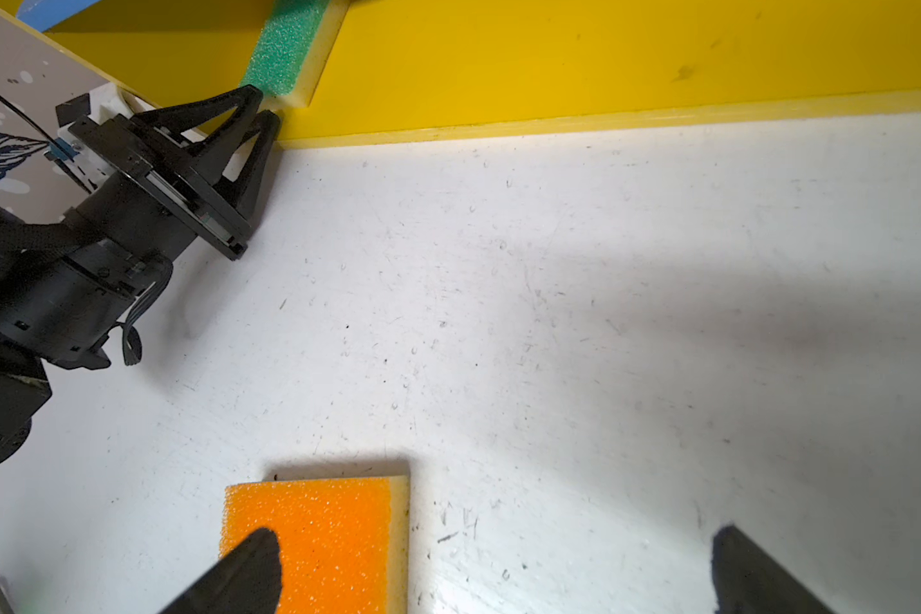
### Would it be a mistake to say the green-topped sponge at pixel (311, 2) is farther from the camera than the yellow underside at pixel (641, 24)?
No.

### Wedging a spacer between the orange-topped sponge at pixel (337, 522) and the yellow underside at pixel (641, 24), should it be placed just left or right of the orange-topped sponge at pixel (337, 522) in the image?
Right.

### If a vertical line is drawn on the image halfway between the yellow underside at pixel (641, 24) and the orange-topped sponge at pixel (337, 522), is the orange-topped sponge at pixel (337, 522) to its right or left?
Left.

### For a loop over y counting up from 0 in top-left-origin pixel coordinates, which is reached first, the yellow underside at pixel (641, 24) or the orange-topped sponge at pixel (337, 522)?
The yellow underside.

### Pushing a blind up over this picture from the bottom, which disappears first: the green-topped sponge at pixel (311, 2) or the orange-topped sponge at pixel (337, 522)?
The orange-topped sponge.

